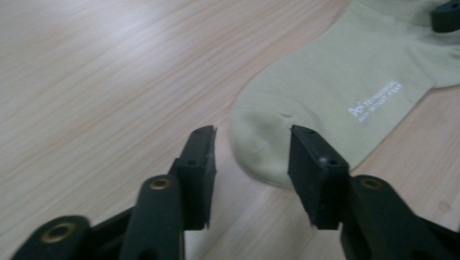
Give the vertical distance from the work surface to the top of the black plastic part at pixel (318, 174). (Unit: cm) It reaches 4.3 cm.
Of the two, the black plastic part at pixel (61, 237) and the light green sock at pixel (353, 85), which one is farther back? The light green sock lies farther out.
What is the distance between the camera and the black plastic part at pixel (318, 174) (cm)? The black plastic part at pixel (318, 174) sits about 9.1 cm away.
